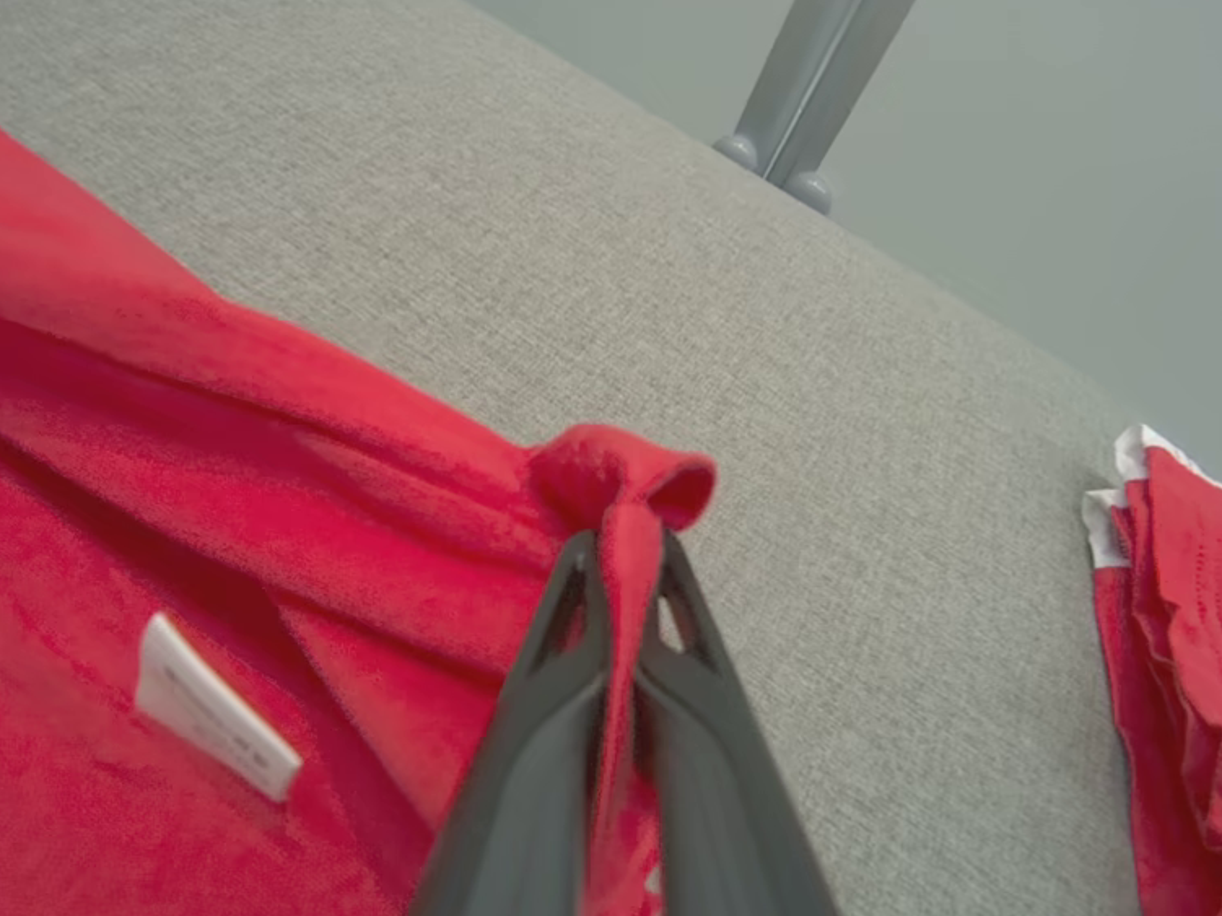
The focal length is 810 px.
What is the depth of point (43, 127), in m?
0.205
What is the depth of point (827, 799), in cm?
16.6
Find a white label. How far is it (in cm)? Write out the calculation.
Location: (189, 698)
Edge pixels: (140, 650), (282, 798)
Apparent size = √((282 − 140)² + (798 − 650)²) = 205 px
True size ≈ 3.4 cm
Depth = focal length × true size ÷ apparent size = 810 × 3.4 ÷ 205 = 13.4 cm
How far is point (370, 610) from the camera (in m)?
0.132
